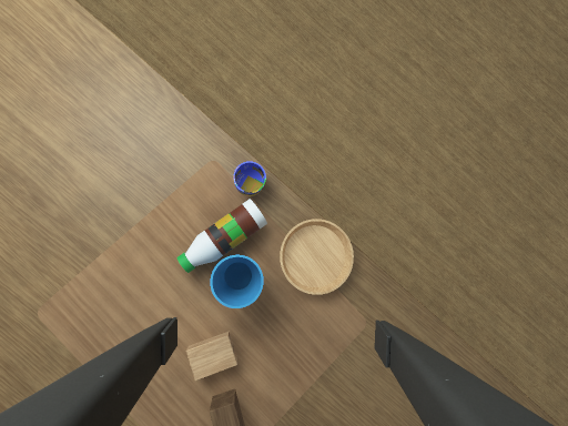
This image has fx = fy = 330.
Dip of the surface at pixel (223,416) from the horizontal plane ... 0 deg
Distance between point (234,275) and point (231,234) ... 3.1 in
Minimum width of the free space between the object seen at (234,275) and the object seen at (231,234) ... 0.5 in
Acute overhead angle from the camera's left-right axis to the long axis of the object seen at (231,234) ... 36 deg
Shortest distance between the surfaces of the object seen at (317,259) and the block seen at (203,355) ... 4.8 in
